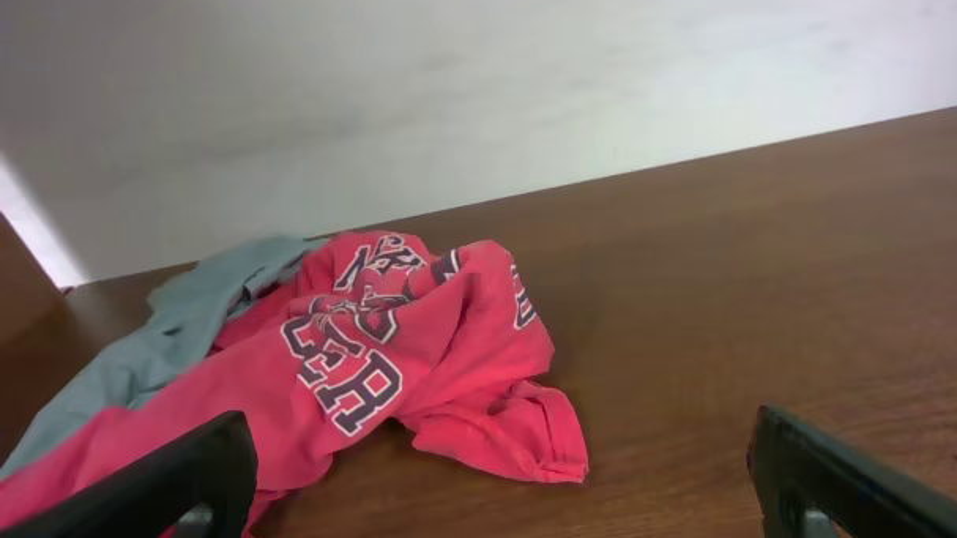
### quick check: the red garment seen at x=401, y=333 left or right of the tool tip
Left.

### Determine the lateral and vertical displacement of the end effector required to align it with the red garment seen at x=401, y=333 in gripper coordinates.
Left by 5.8 cm / down by 9.3 cm.

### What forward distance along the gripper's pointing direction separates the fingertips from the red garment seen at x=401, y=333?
Around 16.6 cm.

